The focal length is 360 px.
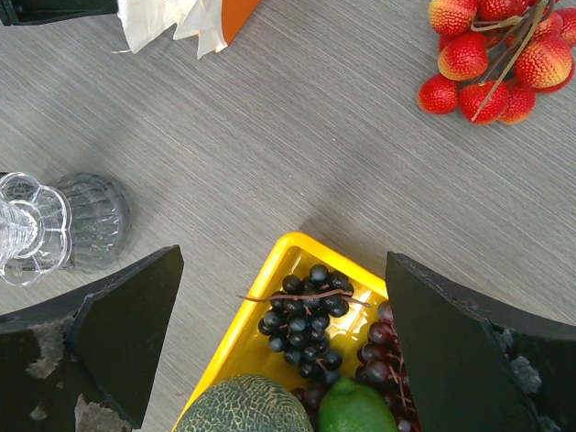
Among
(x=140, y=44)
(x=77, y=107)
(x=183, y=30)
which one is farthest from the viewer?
(x=77, y=107)

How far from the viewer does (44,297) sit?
415 millimetres

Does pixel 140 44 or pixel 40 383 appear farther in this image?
pixel 140 44

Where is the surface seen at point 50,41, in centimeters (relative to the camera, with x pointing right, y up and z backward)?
(-27.1, 20.0, -40.6)

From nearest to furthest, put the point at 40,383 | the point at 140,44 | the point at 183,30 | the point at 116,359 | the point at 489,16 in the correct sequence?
the point at 40,383
the point at 116,359
the point at 489,16
the point at 183,30
the point at 140,44

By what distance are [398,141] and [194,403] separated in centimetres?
30.1

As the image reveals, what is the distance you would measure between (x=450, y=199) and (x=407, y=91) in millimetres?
116

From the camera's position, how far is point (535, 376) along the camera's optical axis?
0.198 feet

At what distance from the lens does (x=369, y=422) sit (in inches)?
11.02

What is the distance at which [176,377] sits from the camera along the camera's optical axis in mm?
395

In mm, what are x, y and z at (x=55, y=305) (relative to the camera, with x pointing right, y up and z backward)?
(-56, -22, -86)

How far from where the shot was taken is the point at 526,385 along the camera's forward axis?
0.063 meters

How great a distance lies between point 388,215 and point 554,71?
17.4 cm

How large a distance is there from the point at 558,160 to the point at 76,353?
40.8cm

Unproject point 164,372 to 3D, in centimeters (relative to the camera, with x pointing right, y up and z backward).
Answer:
(-13.8, -17.5, -39.7)

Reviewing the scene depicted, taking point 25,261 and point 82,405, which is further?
point 25,261

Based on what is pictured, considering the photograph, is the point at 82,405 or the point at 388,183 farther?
the point at 388,183

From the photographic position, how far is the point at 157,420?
399 mm

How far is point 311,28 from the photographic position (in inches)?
14.42

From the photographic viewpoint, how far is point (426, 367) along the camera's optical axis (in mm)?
106

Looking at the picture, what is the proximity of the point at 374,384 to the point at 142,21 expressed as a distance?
39.0 centimetres

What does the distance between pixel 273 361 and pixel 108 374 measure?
0.307m

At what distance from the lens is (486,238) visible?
0.348 metres
